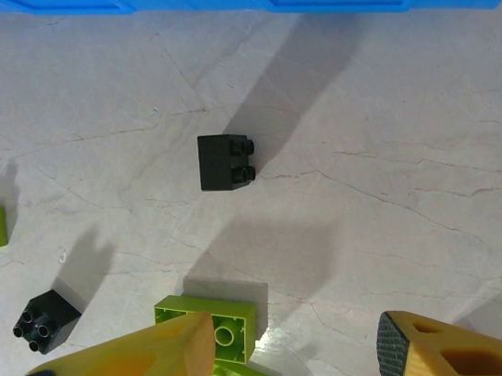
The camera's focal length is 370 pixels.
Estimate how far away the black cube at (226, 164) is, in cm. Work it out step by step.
True size: about 3.1 cm
Opposite edges: (225, 134), (227, 190)
Apparent size = sqrt((227 - 225)^2 + (190 - 134)^2) = 56 px
Distance from the camera = focal length * true size / apparent size = 370 * 3.1 / 56 = 20.5 cm
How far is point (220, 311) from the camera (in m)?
0.23
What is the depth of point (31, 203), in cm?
27.4
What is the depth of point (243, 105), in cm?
22.9
